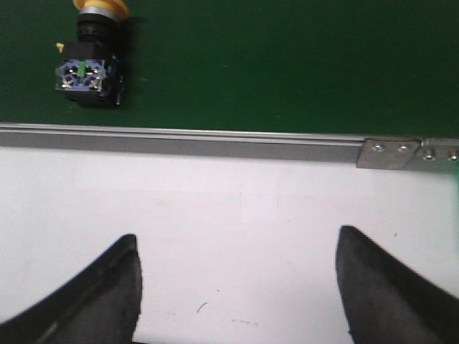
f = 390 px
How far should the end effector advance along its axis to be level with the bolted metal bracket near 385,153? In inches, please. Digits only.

6.1

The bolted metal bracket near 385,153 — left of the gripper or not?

no

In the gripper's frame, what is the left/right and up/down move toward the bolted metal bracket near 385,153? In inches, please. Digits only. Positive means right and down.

(3.9, 0.9)

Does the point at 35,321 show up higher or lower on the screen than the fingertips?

lower

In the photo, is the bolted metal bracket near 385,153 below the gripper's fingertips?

no

